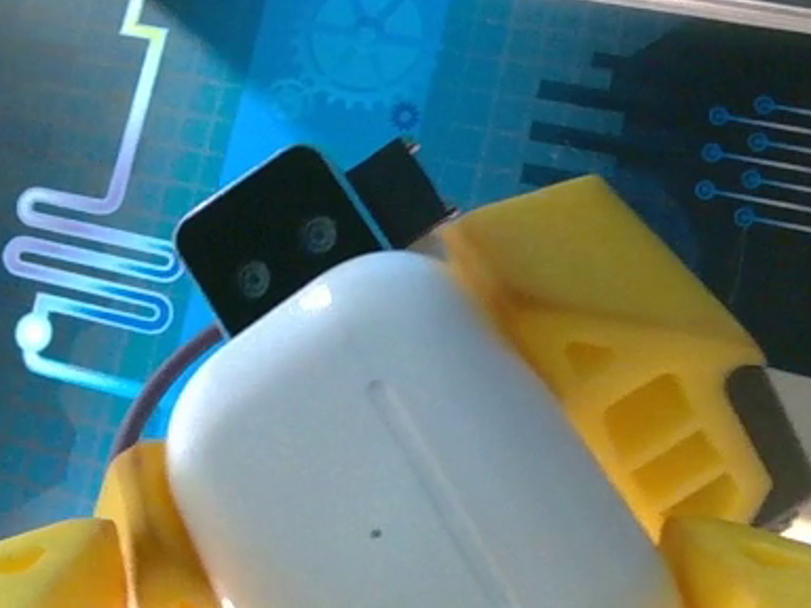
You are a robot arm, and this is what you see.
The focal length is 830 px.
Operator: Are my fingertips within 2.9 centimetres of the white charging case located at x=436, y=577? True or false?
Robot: True
